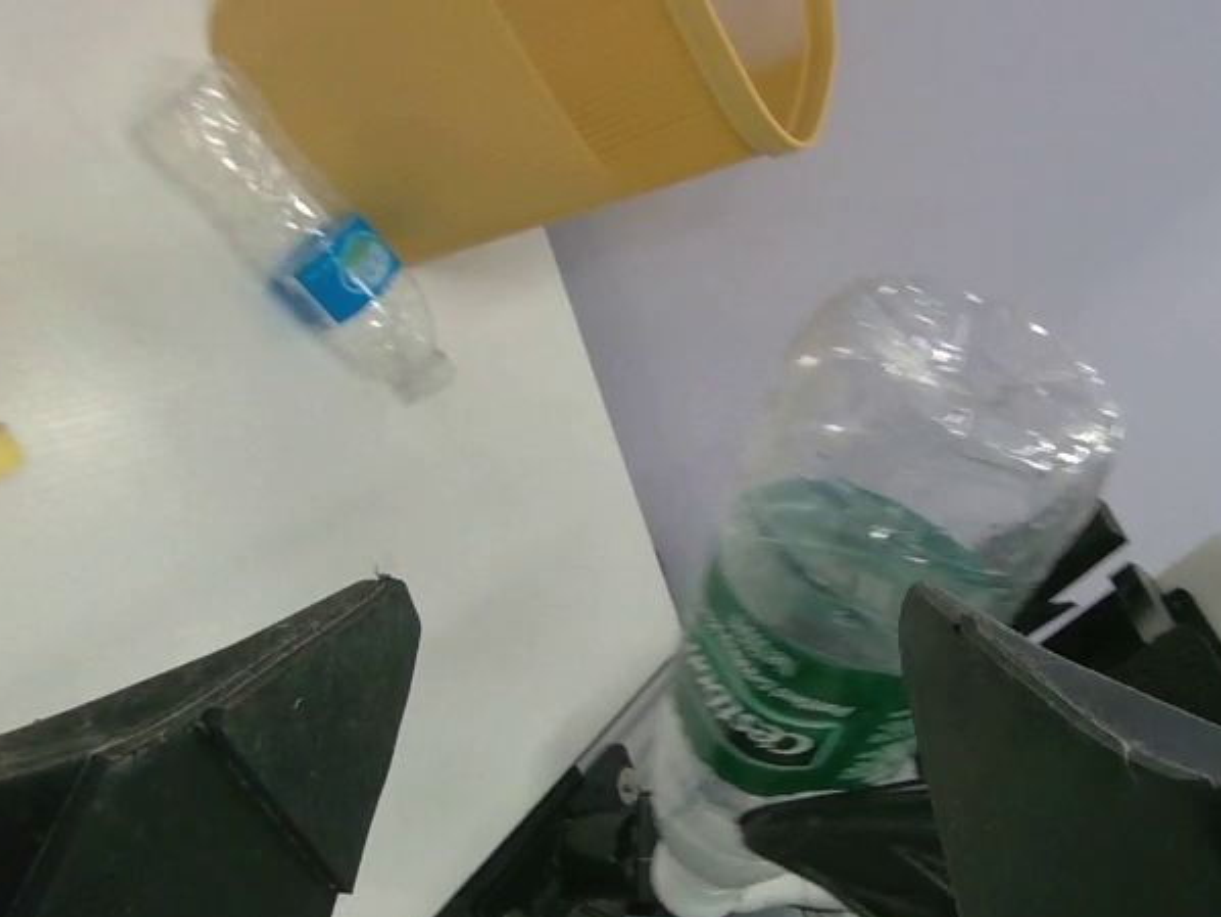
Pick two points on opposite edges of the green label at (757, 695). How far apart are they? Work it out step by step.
Real size ≈ 5.9 cm
Edges: (683, 649), (889, 777)
Size in the image = √((889 − 683)² + (777 − 649)²) = 243 px
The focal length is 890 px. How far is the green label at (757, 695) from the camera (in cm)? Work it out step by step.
Distance from the camera = focal length × real size / size in the image = 890 × 5.9 / 243 = 21.6 cm
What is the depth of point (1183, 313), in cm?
68.0
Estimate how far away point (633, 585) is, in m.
0.813
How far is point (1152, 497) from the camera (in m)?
0.730
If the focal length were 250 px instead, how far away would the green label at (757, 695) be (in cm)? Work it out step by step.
Distance from the camera = focal length × real size / size in the image = 250 × 5.9 / 243 = 6.1 cm
